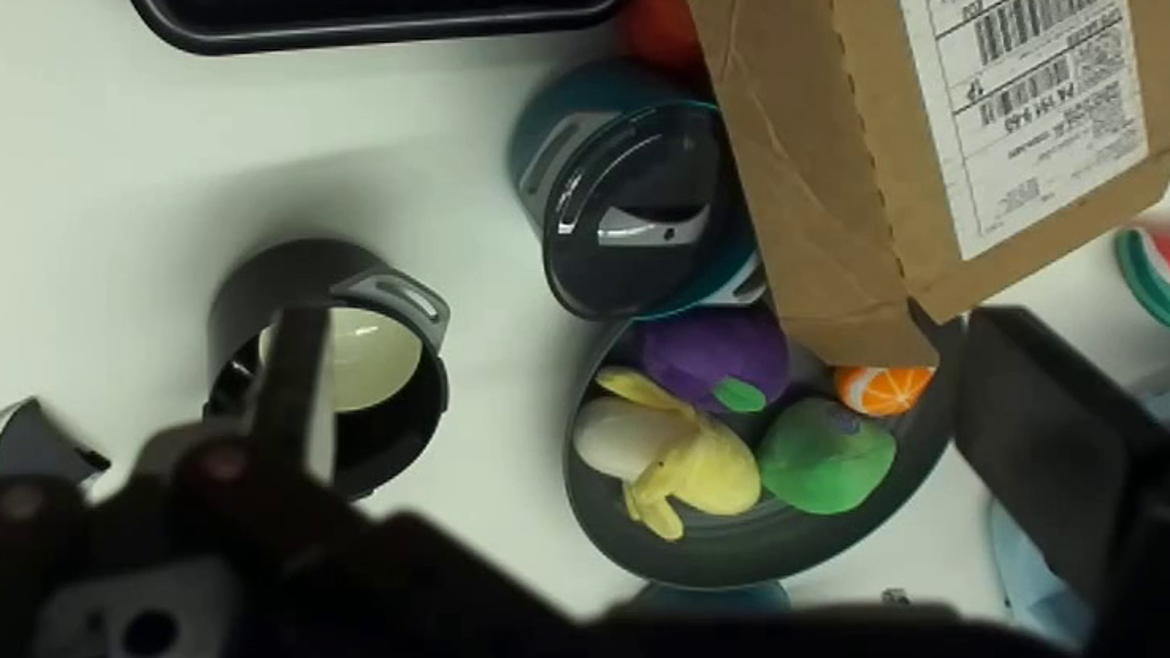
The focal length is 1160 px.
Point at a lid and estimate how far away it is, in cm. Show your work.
Location: (646, 232)
Edge pixels: (541, 234), (737, 195)
Apparent size = √((737 − 541)² + (234 − 195)²) = 200 px
Real size ≈ 9.5 cm
Depth = focal length × real size ÷ apparent size = 1160 × 9.5 ÷ 200 = 55.1 cm
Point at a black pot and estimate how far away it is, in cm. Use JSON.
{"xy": [316, 271], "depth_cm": 55.6}
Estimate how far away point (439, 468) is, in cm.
69.1
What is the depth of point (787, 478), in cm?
66.9
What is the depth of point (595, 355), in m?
0.632
